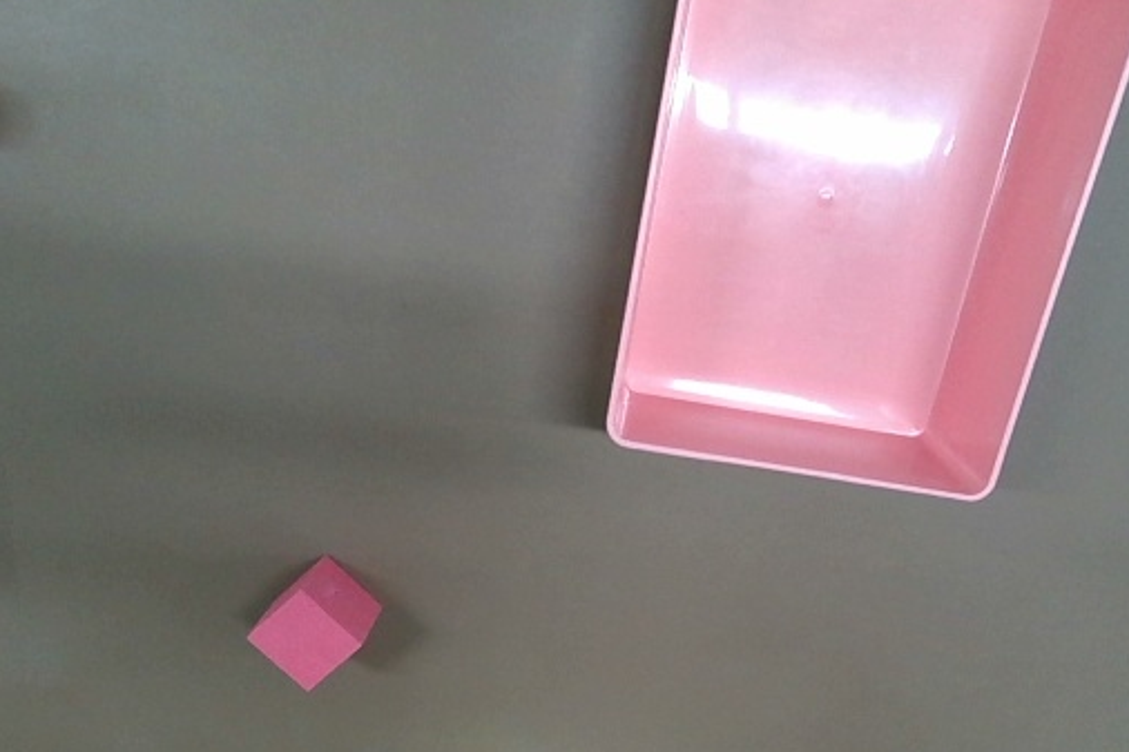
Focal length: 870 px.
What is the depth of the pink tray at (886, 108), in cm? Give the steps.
Real size ≈ 25.6 cm
Edge pixels: (654, 150), (1076, 223)
Size in the image = sqrt((1076 - 654)^2 + (223 - 150)^2) = 428 px
Distance from the camera = focal length * real size / size in the image = 870 * 25.6 / 428 = 52.0 cm
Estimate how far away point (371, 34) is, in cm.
53.7
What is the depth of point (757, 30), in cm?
53.4
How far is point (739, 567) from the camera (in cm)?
66.0
